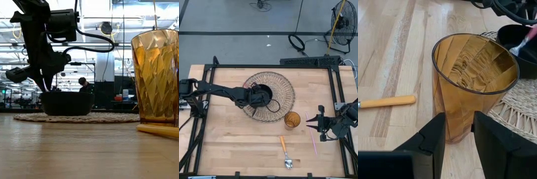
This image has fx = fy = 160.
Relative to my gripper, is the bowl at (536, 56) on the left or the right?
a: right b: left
a
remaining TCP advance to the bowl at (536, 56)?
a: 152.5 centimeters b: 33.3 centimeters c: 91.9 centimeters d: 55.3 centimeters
b
